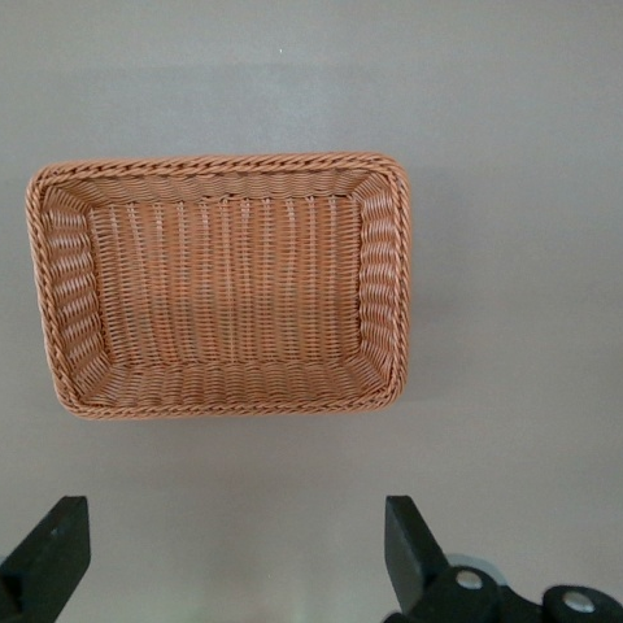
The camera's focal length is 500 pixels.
the basket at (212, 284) in-plane fingertip correction:
2.0 inches to the left / 2.5 inches up
depth to the basket:
20.4 inches
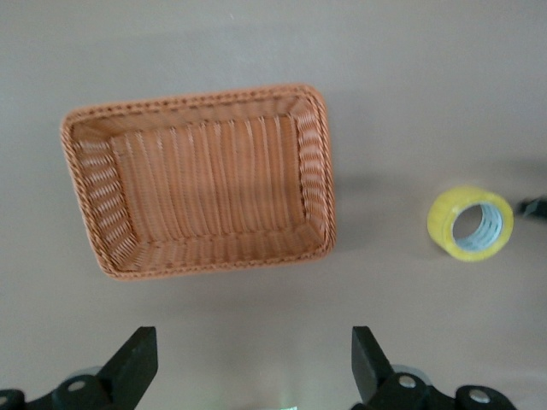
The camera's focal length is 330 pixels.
the brown wicker basket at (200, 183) in-plane fingertip correction:
4.1 inches to the left / 2.8 inches up
depth to the brown wicker basket:
19.6 inches
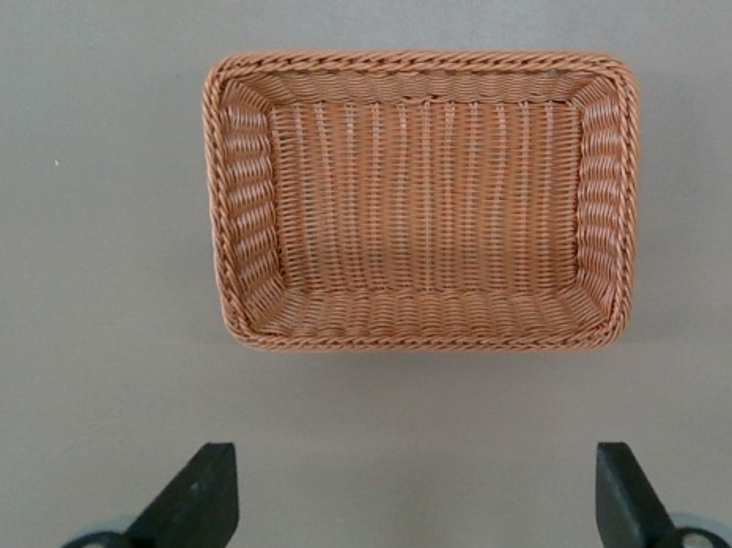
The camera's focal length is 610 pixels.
the brown wicker basket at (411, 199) in-plane fingertip correction:
1.2 inches to the left / 2.1 inches up
depth to the brown wicker basket:
21.4 inches
